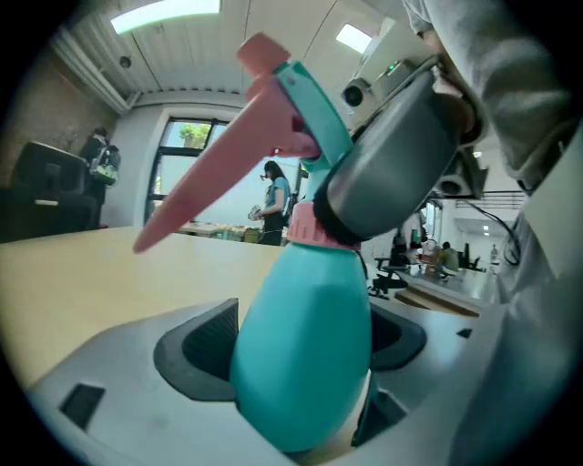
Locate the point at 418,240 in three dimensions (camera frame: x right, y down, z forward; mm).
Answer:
(2881, 179, 2549)

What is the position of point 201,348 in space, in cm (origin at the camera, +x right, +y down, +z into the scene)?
(-5.9, 7.4, 6.2)

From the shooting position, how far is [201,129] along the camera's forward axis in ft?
5.988

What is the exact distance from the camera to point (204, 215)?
2.072 m

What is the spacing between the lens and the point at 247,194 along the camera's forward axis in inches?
88.38

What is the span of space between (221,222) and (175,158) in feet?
4.734

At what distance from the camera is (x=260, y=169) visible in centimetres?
225.6

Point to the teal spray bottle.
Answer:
(310,292)

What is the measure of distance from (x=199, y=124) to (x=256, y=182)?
158.1 centimetres

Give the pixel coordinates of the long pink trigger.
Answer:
[209, 178]

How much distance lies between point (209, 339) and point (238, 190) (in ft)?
8.019

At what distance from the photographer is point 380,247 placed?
220.8cm

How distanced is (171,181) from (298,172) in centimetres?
227.4

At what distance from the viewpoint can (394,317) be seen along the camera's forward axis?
66mm

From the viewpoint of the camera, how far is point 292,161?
2.387 metres

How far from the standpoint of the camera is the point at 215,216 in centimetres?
213.0
